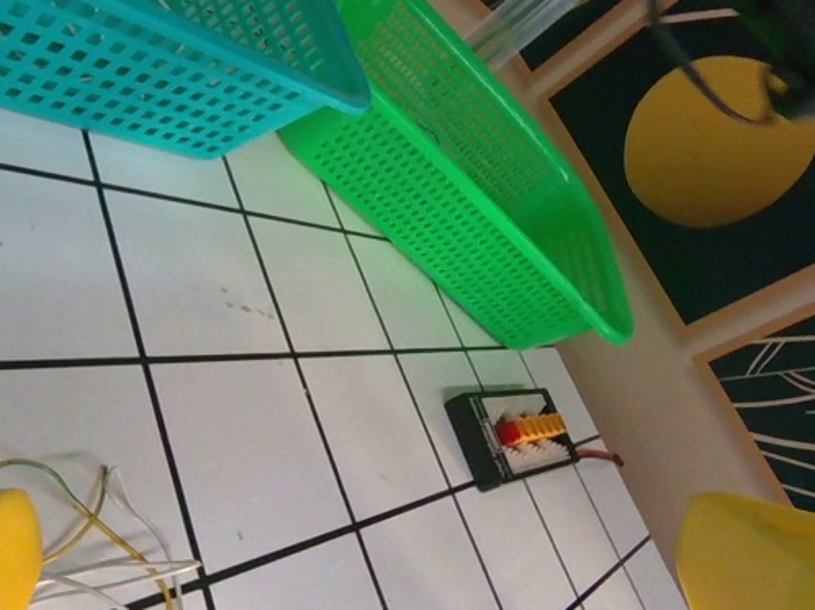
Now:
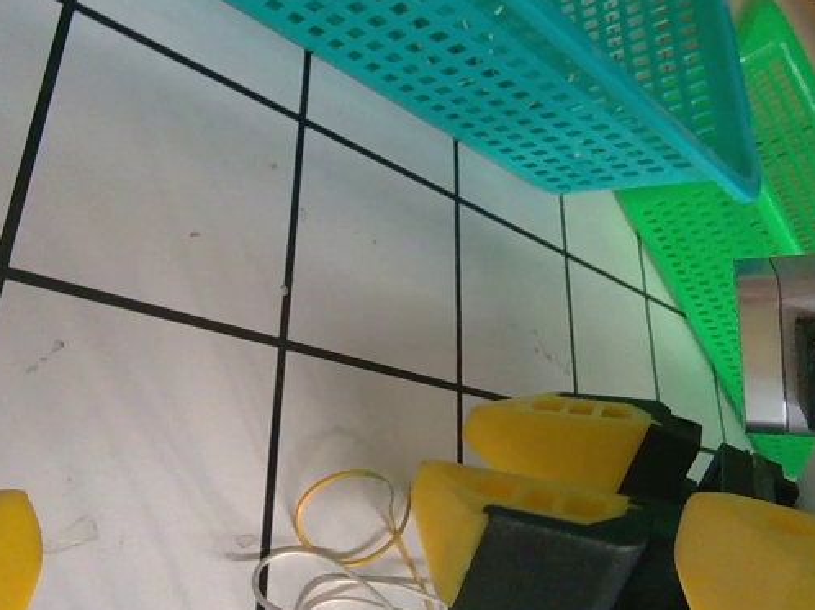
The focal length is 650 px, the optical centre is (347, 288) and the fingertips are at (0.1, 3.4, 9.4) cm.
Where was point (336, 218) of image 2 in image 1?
out of view
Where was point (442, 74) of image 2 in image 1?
[39, 69]
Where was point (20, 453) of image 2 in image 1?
out of view
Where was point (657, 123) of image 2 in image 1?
[250, 65]
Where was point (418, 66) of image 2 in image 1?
[9, 66]
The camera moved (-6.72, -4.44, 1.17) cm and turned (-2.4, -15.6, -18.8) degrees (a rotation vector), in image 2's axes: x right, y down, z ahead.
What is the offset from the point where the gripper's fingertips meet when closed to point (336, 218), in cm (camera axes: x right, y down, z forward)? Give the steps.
Same point in image 1: out of view, so can't triangulate
Depth ~ 27.8 cm
Right of the camera = (x - centre x) * depth / focal length = (336 - 347) * 27.8 / 650 = -0.5 cm
Down from the camera = (y - centre y) * depth / focal length = (218 - 288) * 27.8 / 650 = -3.0 cm
From the fingertips = (right, down, depth) - fingertips = (-0.5, -3.0, 27.8) - (0.1, 3.4, 9.4) = (-0.6, -6.4, 18.4) cm
If I closed now, would that point be between the fingertips? no
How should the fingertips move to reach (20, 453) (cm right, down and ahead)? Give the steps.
Same point in image 1: out of view, so can't triangulate
Depth ~ 17.8 cm
Right of the camera = (x - centre x) * depth / focal length = (20 - 347) * 17.8 / 650 = -9.0 cm
Down from the camera = (y - centre y) * depth / focal length = (453 - 288) * 17.8 / 650 = 4.5 cm
From the fingertips = (right, down, depth) - fingertips = (-9.0, 4.5, 17.8) - (0.1, 3.4, 9.4) = (-9.1, 1.1, 8.4) cm
If I closed now, would that point be between the fingertips? no
